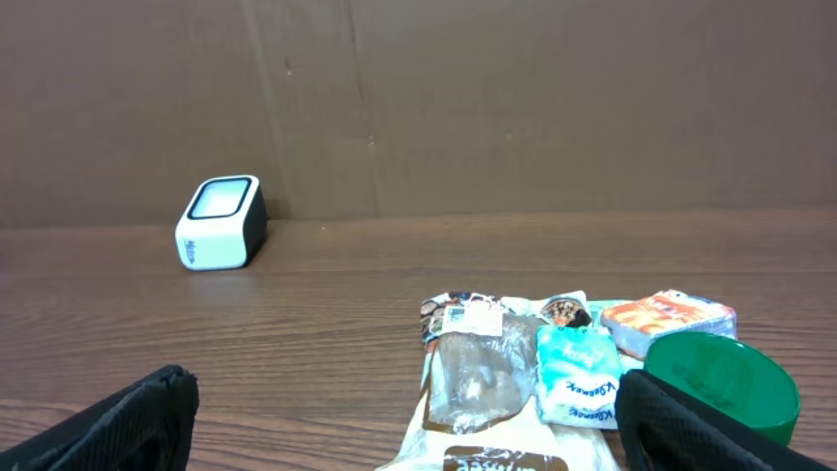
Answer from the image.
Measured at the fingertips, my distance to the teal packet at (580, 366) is 20.9 cm.
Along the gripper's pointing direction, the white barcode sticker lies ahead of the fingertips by 21.8 cm.
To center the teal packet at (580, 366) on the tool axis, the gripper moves 10.4 cm right and 11.7 cm down.
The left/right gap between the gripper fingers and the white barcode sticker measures 5.1 cm right.
